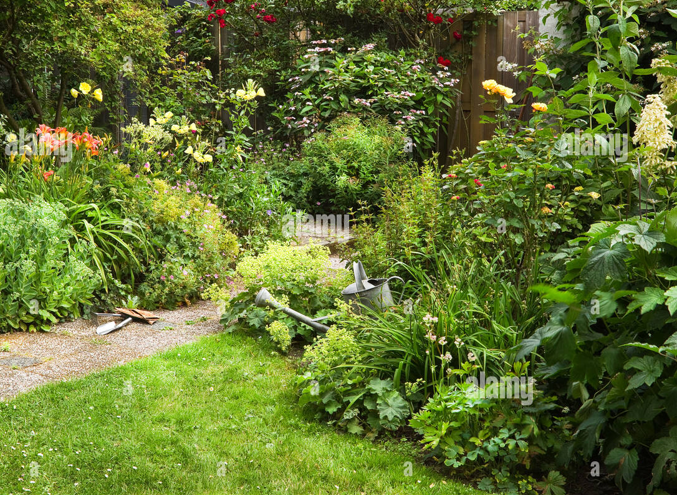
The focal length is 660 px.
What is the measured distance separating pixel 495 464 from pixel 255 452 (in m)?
1.09

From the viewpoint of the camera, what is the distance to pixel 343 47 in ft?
32.1

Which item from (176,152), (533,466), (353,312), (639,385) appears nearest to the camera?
(639,385)

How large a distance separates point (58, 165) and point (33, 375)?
2.47 meters

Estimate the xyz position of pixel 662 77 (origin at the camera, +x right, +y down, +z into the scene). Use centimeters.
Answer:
(142, -74, 296)

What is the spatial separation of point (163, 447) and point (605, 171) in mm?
2570

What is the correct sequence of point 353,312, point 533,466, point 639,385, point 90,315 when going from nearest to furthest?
point 639,385 → point 533,466 → point 353,312 → point 90,315

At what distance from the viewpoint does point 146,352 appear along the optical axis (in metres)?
4.32

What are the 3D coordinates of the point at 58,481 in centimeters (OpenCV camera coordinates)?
(-118, 99, 276)

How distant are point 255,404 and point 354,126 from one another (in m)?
5.06

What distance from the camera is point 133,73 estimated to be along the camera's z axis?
7871 millimetres

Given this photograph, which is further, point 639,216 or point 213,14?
point 213,14

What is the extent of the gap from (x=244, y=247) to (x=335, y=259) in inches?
36.1

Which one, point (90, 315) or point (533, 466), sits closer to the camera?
point (533, 466)

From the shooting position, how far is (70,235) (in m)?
4.90

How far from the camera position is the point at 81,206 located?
5.19 meters

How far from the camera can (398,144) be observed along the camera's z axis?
318 inches

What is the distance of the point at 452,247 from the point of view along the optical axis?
4.44 metres

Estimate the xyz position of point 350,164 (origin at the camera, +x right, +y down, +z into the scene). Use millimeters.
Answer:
(134, -979, 7838)

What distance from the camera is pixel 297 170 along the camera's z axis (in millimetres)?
8171

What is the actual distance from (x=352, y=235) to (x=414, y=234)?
1.81m

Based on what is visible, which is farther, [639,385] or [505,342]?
[505,342]

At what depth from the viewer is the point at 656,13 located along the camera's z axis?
496 cm
